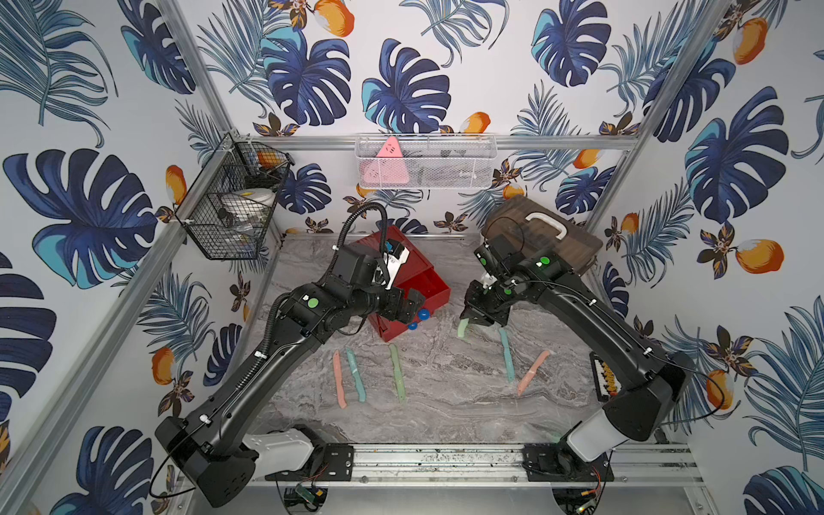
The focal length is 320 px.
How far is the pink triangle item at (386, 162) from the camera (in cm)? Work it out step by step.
Edges: (386, 141), (386, 184)
Real size ≈ 11.6 cm
Size in pixels = 184 - 141 = 43 px
Depth = focal length × real size / size in pixels = 320 × 11.6 / 43 = 86.3 cm
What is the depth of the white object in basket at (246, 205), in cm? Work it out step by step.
Edges: (221, 205), (272, 205)
Real size ≈ 12.9 cm
Size in pixels = 272 - 221 = 51 px
Depth = focal length × real size / size in pixels = 320 × 12.9 / 51 = 80.9 cm
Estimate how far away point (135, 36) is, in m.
0.637
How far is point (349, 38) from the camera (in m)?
0.758
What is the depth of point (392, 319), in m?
0.605
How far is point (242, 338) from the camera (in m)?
1.016
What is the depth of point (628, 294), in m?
1.018
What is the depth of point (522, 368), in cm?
91.5
